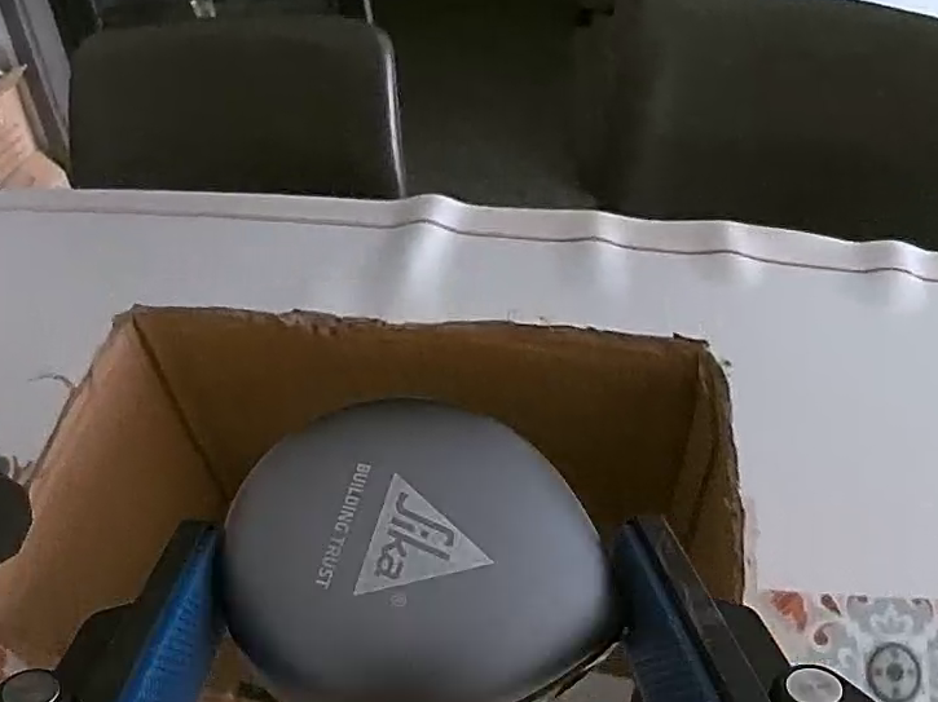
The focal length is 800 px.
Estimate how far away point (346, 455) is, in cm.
11.0
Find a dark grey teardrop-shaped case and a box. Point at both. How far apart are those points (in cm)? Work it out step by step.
Dark grey teardrop-shaped case: pixel (415, 583), depth ≈ 9.9 cm
Box: pixel (185, 397), depth ≈ 34.7 cm
Offset in the image plane ≈ 10.3 cm
Depth offset = 34.7 − 9.9 = 24.8 cm
Distance = √(offset in the image plane² + depth offset²) = √(10.3² + 24.8²) = 26.9 cm
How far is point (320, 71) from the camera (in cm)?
64.2
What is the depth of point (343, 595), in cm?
9.9
